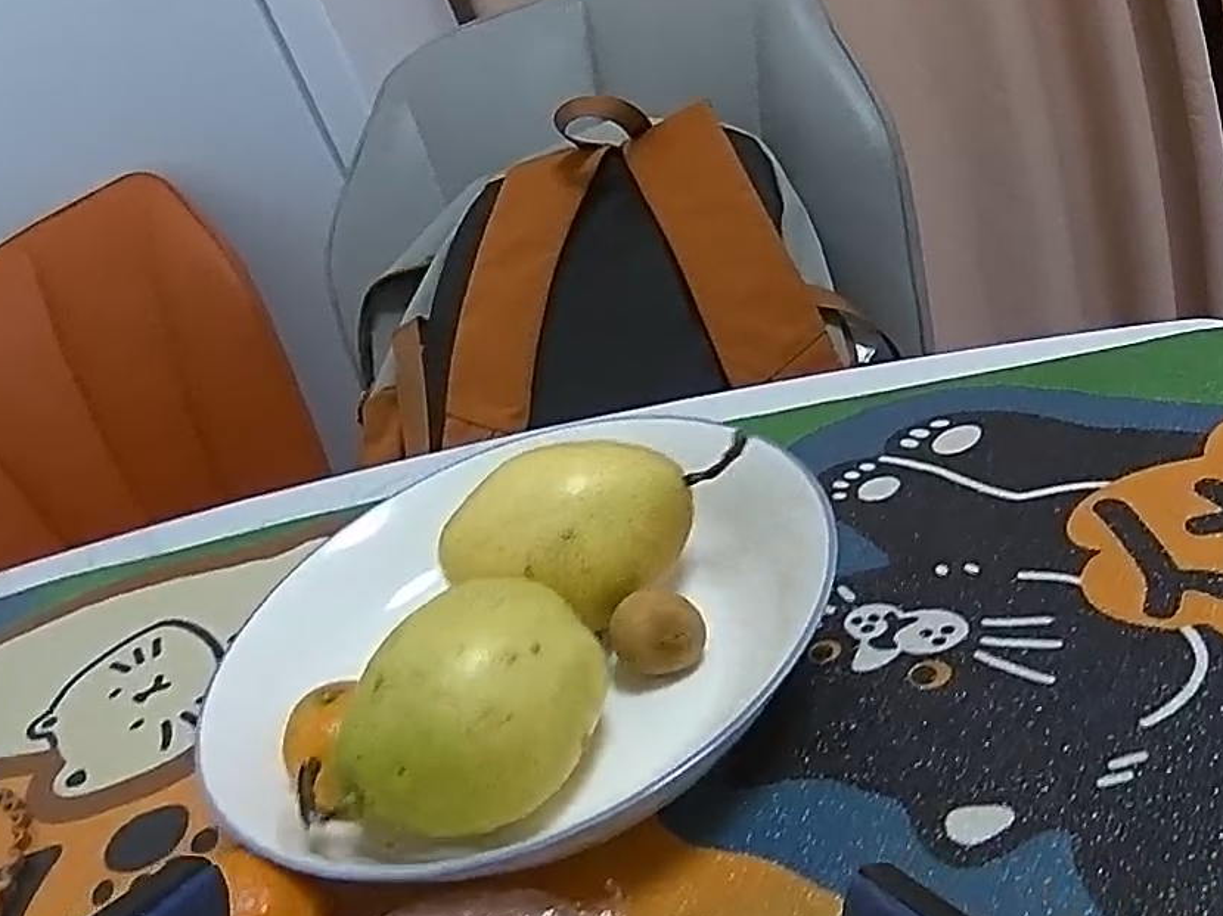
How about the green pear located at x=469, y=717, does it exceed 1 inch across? yes
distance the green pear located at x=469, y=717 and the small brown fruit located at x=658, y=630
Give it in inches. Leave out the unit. 2.9
